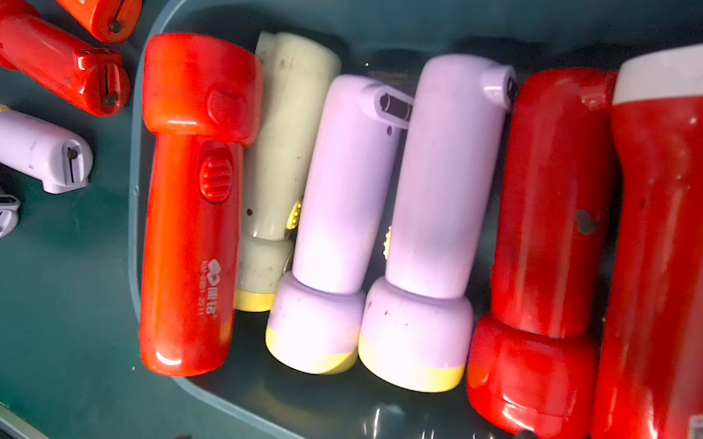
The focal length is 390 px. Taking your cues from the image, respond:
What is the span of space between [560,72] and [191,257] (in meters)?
0.147

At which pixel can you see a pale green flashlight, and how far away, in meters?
(285,150), 0.180 meters

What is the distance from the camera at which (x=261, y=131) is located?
7.05 inches

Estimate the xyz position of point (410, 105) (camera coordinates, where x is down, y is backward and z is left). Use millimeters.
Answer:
(-45, -171, -25)

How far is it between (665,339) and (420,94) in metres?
0.110

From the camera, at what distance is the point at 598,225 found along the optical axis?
0.451ft

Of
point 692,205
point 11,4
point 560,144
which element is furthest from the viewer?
point 11,4

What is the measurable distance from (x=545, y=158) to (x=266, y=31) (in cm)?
12.8

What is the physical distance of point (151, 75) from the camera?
0.496 feet

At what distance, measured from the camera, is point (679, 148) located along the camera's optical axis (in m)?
0.108

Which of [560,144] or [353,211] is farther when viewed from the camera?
[353,211]

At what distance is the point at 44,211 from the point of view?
0.301 metres

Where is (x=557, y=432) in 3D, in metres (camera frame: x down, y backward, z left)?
(0.069, -0.135, -0.071)

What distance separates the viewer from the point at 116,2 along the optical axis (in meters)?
0.235

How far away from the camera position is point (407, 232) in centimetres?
15.9

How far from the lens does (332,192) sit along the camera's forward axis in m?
0.170

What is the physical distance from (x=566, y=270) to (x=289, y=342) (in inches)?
4.42

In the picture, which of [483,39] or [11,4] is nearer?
[483,39]
